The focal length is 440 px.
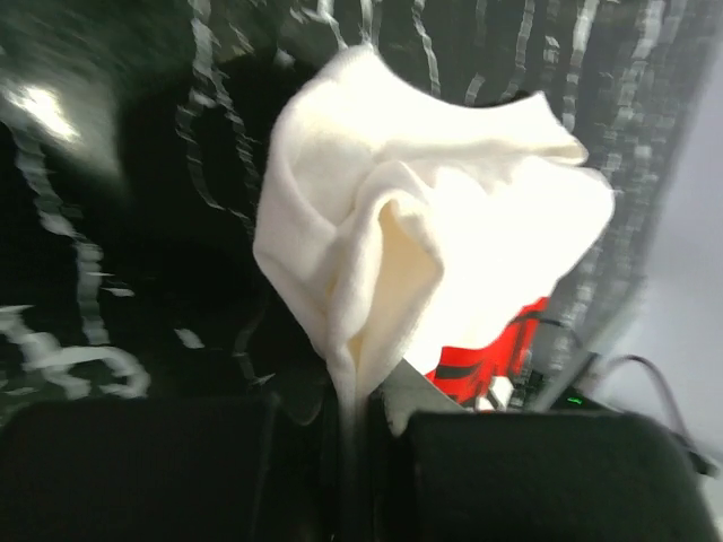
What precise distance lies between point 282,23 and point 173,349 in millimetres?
100

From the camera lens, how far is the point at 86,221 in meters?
0.104

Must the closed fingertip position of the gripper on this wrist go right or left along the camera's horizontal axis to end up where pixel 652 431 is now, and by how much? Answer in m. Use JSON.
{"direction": "right", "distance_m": 0.024}

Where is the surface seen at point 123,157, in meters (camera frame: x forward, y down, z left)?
(0.105, -0.028, 0.057)

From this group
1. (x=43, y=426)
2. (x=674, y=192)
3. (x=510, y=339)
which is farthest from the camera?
(x=674, y=192)

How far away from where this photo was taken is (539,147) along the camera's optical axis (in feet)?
0.742

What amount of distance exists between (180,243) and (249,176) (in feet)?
0.091

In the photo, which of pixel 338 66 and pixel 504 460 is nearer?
pixel 504 460

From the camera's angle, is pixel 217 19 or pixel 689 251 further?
pixel 689 251

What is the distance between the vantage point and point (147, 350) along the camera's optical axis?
0.417ft

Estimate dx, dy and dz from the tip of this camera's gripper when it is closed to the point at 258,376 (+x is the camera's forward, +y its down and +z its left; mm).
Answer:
(13, 18, 37)

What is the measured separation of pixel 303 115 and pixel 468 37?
0.098 m

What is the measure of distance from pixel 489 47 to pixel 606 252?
1.123 feet

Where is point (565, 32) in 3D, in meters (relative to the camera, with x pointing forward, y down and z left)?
(0.234, -0.131, -0.109)

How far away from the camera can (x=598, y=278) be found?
0.475m

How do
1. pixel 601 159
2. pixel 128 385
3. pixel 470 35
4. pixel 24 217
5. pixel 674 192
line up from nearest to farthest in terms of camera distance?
pixel 24 217 → pixel 128 385 → pixel 470 35 → pixel 601 159 → pixel 674 192

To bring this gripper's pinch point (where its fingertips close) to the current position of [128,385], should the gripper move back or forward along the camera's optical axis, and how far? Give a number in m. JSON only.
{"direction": "back", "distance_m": 0.022}

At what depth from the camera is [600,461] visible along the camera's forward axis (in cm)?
3.1

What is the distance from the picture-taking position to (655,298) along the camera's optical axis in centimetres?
73.2

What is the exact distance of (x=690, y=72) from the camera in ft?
1.463

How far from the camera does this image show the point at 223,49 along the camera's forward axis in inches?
4.41

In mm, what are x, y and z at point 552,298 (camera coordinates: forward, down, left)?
(385, 21, -167)

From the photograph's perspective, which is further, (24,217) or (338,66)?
(338,66)

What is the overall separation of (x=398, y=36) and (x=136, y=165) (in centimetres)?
9.9

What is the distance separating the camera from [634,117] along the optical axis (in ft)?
1.213

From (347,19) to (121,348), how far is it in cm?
11.8

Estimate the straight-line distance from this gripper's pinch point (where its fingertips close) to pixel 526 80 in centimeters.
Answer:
16.4
